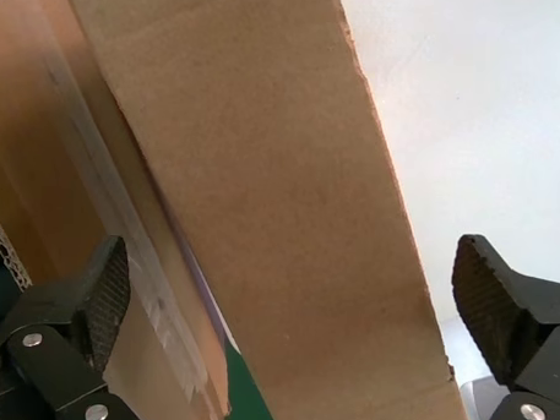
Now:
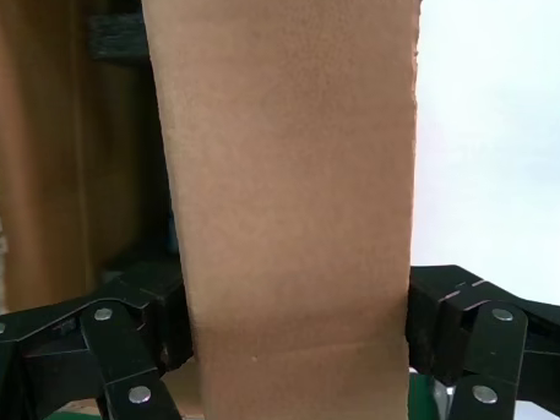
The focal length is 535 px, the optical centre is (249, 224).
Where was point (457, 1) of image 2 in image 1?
out of view
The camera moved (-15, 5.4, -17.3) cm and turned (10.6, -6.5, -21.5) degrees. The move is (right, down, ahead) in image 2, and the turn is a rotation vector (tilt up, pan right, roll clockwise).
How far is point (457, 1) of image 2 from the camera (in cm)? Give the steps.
Same point in image 1: out of view, so can't triangulate
Depth by eye ≈ 50.3 cm
